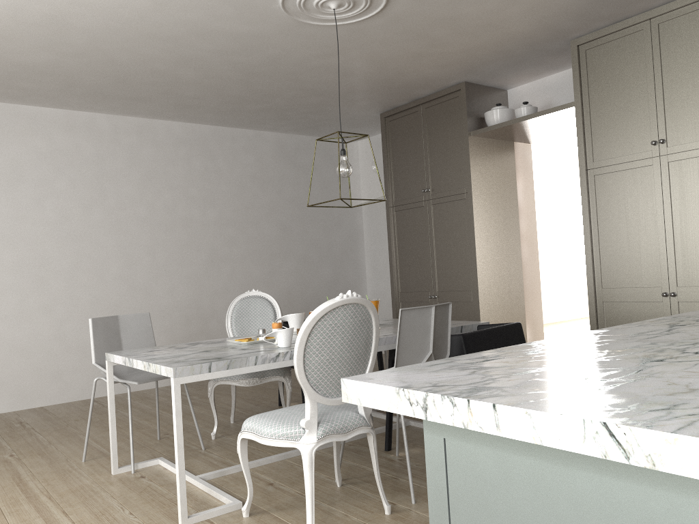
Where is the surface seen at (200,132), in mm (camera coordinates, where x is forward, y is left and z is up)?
(5660, 1394, 1209)

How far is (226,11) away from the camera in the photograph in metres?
3.33

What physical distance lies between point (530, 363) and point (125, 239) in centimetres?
476

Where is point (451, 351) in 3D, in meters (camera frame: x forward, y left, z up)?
(2.72, -0.46, -0.40)

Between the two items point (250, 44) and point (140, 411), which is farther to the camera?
point (140, 411)

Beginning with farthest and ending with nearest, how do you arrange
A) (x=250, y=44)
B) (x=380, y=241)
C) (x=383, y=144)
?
(x=380, y=241) → (x=383, y=144) → (x=250, y=44)

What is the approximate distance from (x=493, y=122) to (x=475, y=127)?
0.16 meters

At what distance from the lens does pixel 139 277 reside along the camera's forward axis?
5.24 meters

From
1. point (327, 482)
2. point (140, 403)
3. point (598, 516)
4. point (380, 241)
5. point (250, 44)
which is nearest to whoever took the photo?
point (598, 516)

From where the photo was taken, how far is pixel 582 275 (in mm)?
9381

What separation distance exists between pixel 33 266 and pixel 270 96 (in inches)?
90.7

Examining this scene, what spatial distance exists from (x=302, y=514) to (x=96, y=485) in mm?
1086

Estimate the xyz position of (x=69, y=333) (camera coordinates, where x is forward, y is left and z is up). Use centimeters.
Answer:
(488, 225, -58)

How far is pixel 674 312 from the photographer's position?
364cm

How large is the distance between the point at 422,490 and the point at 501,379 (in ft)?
5.71

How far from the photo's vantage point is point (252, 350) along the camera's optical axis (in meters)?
2.63

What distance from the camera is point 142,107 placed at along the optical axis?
5022 millimetres

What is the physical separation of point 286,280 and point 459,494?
5321mm

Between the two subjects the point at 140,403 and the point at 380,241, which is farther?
the point at 380,241

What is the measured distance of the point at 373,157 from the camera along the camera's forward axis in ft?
10.7

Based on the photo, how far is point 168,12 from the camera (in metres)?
3.30

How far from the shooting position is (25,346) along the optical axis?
468cm
